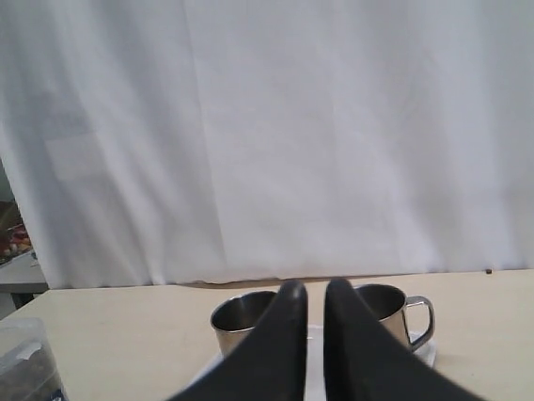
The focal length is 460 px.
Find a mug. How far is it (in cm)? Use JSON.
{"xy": [387, 301], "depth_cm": 50.1}
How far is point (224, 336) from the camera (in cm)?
48.5
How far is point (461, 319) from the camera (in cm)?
56.0
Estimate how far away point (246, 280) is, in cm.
78.2
